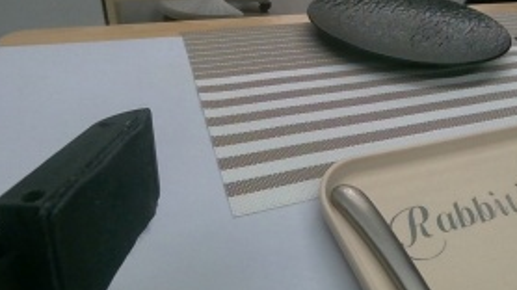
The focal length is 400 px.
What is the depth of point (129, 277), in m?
0.175
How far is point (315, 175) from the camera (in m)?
0.240
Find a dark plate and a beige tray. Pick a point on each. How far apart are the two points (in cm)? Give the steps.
Dark plate: pixel (410, 26), depth ≈ 44.1 cm
Beige tray: pixel (503, 272), depth ≈ 18.9 cm
Offset in the image plane ≈ 16.3 cm
Depth offset = 44.1 − 18.9 = 25.2 cm
Distance = √(offset in the image plane² + depth offset²) = √(16.3² + 25.2²) = 30.0 cm
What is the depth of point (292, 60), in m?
0.373
